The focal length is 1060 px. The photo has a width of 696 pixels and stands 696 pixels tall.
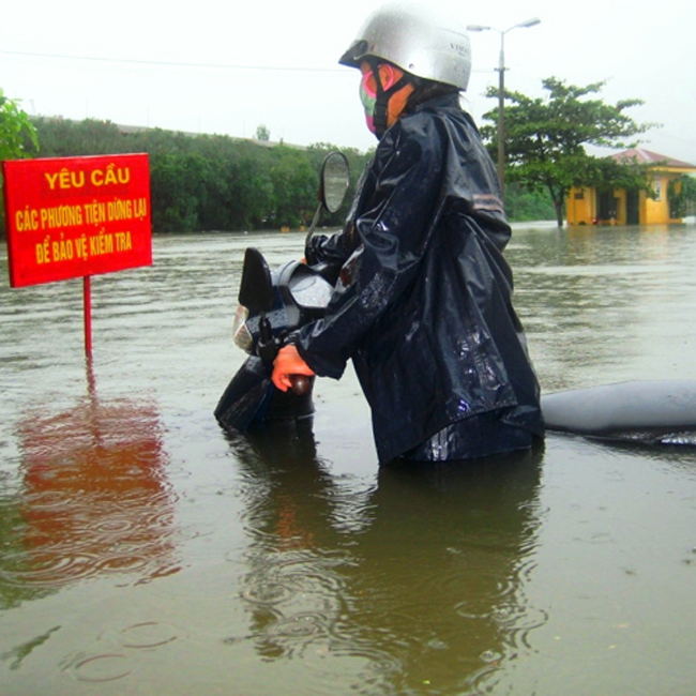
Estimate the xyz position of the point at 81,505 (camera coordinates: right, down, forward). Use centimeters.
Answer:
(-85, 50, 338)

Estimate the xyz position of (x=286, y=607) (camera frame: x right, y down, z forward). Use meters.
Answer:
(-0.14, 0.59, 2.42)

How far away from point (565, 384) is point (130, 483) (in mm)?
2613

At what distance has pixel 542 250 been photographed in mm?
23938

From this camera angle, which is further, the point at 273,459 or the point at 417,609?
the point at 273,459

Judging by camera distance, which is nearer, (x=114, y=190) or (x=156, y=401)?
(x=156, y=401)

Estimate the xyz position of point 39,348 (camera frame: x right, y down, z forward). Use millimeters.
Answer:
(-2176, 4, 7469)

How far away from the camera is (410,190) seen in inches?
141

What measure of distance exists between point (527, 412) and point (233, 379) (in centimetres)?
133

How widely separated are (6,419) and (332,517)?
2.30m

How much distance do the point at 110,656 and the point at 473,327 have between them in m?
1.86

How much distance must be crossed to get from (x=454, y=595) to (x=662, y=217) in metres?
61.6

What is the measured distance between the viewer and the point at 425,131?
11.8 ft

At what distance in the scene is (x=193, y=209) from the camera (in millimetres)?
68000

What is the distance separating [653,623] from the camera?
7.50 ft

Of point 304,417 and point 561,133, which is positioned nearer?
point 304,417

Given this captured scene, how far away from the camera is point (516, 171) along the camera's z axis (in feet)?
168

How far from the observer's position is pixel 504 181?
1950 inches

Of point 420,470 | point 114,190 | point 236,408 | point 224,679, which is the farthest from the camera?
point 114,190

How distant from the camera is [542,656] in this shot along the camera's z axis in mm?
2125

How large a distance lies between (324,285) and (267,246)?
25463 millimetres

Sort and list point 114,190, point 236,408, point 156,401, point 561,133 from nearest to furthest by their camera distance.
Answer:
point 236,408 < point 156,401 < point 114,190 < point 561,133

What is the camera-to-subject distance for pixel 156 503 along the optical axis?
338 cm
